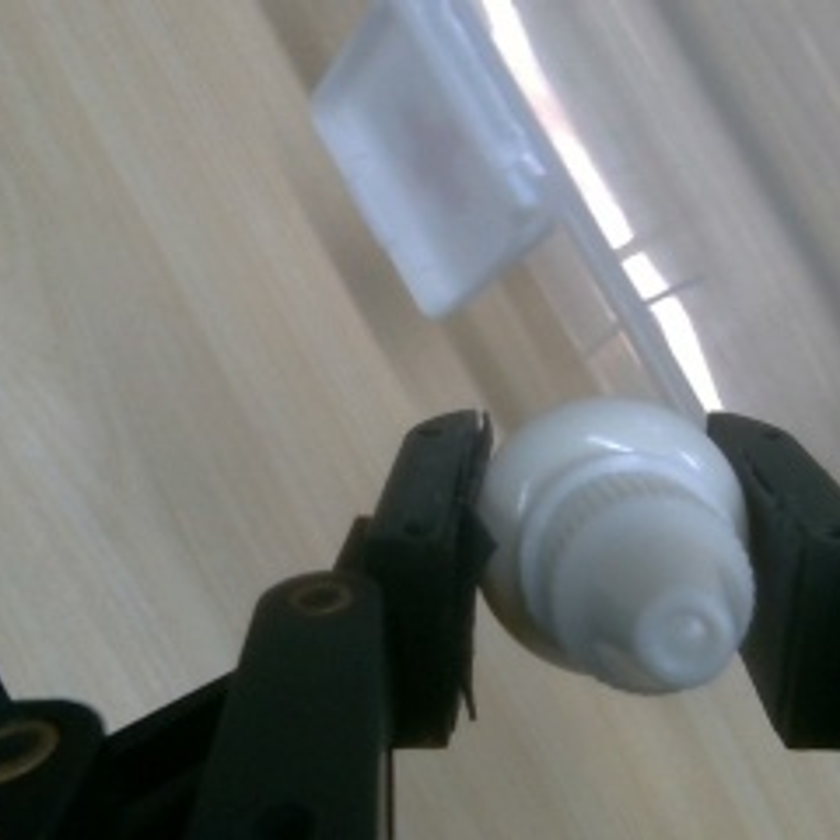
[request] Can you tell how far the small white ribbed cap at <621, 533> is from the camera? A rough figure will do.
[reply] Around 3 in.
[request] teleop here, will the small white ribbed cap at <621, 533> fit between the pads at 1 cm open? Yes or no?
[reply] no
